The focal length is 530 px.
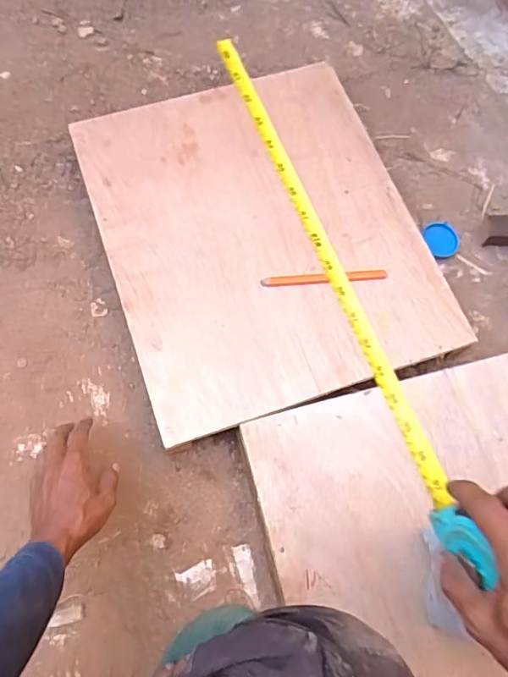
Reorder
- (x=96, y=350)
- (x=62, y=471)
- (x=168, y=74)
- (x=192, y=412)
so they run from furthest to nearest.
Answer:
(x=168, y=74)
(x=96, y=350)
(x=192, y=412)
(x=62, y=471)

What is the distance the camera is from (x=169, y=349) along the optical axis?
2.079 feet

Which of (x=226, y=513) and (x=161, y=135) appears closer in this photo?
(x=226, y=513)

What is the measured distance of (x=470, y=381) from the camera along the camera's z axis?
2.098ft

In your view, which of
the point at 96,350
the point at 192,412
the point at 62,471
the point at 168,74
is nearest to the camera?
the point at 62,471

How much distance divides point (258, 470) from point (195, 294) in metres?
0.230

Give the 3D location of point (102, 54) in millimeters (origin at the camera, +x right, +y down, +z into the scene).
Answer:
(-253, -472, 873)

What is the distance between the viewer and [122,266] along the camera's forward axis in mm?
670

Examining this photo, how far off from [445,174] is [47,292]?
2.021 ft

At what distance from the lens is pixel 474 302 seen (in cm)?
75.0

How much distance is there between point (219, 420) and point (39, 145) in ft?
1.696

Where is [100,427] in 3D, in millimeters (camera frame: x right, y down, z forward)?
(-194, 113, 663)

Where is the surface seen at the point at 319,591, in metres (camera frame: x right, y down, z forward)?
(0.069, 0.268, 0.555)

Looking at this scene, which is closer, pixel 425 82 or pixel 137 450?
pixel 137 450

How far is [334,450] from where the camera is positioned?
0.609 meters

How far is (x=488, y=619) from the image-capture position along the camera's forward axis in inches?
12.94

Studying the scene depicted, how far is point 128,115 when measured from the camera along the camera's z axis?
29.84 inches

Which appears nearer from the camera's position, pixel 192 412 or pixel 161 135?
pixel 192 412

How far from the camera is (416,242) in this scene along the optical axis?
0.704 m

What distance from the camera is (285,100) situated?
0.775m

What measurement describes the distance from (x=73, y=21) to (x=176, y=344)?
643mm

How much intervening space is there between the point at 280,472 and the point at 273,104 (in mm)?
526

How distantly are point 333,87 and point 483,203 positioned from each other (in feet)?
0.936
